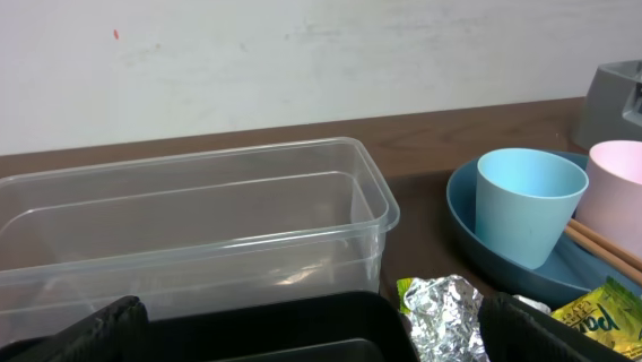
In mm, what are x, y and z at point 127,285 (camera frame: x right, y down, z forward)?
(-119, 64, 220)

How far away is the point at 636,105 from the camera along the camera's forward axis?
1.400 ft

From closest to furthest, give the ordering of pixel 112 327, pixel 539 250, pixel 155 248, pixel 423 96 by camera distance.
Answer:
pixel 112 327 < pixel 539 250 < pixel 155 248 < pixel 423 96

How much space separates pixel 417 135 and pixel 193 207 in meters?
0.358

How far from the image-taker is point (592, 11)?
59.0 centimetres

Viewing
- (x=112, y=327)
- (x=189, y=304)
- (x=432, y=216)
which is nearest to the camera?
(x=112, y=327)

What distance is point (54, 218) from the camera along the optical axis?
1.075 ft

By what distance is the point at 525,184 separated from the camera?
31.4 cm

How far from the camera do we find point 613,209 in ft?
0.945

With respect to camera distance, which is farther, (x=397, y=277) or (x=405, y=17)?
(x=405, y=17)

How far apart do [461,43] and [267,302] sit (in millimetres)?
522

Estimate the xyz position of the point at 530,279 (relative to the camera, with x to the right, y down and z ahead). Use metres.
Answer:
(0.146, 0.069, 0.258)

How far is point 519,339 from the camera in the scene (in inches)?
3.17

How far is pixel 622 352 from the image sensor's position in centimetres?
19.9

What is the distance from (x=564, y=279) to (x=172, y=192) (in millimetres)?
343

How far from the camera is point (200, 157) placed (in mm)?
323

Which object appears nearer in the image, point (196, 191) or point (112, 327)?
point (112, 327)

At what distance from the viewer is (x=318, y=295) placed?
0.251 meters

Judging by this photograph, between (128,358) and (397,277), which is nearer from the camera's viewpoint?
(128,358)

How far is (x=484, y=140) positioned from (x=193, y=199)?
411 mm

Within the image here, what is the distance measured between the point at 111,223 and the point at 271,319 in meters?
0.196

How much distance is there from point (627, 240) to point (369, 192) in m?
0.212

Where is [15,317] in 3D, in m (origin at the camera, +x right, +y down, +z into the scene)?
(-0.192, 0.086, 0.222)
